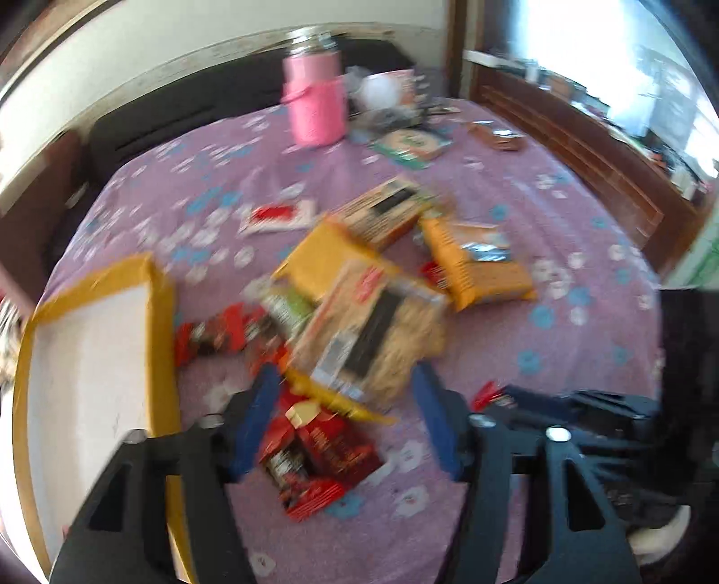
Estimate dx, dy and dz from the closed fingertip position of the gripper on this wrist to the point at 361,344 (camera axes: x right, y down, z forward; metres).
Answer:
(0.009, -0.006, 0.029)

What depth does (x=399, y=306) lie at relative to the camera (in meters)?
0.169

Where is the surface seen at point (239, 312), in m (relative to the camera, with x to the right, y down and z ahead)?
(-0.079, 0.013, 0.196)

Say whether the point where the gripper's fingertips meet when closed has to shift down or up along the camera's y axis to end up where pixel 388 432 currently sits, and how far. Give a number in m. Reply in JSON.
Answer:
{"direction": "down", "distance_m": 0.052}

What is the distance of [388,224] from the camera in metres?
0.236

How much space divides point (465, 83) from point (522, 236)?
1.402m

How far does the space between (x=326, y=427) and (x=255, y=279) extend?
5.40 inches

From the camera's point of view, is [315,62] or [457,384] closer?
[457,384]

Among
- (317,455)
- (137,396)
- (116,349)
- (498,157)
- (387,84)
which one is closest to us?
(317,455)

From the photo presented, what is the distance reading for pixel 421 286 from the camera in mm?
177

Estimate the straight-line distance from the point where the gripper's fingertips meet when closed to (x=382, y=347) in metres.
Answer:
0.036

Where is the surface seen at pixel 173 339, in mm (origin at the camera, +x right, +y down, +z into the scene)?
(-137, 35, 187)

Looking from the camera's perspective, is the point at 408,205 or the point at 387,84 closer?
the point at 408,205

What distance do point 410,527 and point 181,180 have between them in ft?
1.612

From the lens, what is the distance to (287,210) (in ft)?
0.872

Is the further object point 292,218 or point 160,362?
point 292,218

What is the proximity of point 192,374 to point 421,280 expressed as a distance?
0.196m

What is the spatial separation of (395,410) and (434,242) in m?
0.128

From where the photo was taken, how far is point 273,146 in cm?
38.2

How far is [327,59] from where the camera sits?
268mm

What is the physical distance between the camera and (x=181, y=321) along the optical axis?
0.678ft

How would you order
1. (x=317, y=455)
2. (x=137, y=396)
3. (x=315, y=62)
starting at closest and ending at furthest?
(x=317, y=455) → (x=137, y=396) → (x=315, y=62)

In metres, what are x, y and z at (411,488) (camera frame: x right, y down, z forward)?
(0.040, 0.118, 0.135)

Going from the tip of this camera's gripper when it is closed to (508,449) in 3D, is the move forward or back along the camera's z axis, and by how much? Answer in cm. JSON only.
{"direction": "back", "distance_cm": 7.2}

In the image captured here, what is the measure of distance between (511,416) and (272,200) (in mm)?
288

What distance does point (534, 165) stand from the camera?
329mm

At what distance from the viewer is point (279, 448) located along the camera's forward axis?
14.3 centimetres
